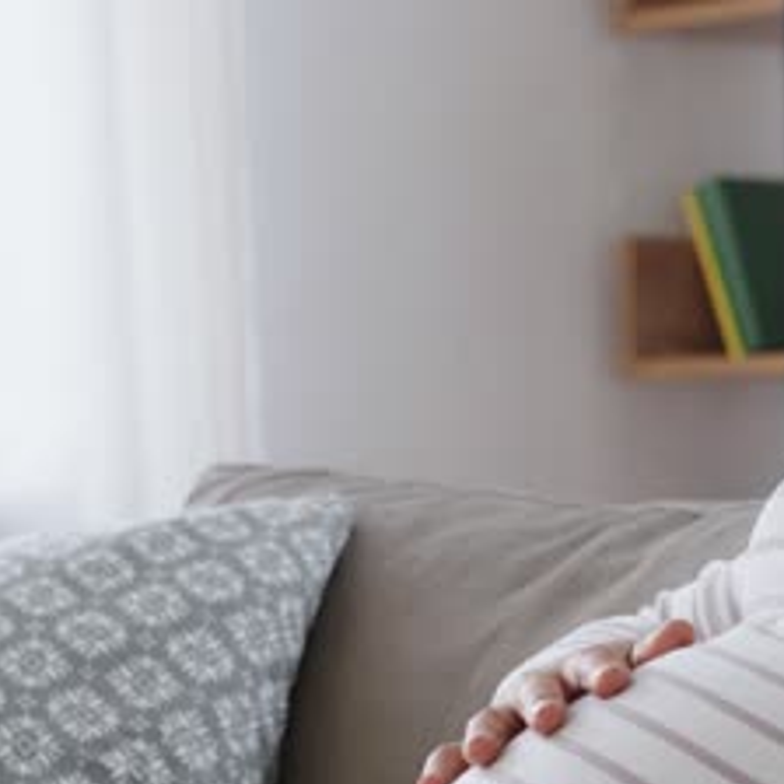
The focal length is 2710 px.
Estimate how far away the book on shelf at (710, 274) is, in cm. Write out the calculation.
Opposite edges: (688, 191), (738, 359)
True size: about 24.0 cm
Size in pixels = sqrt((738 - 688)^2 + (359 - 191)^2) = 175 px
Depth = focal length * true size / size in pixels = 2710 * 24.0 / 175 = 371.7 cm
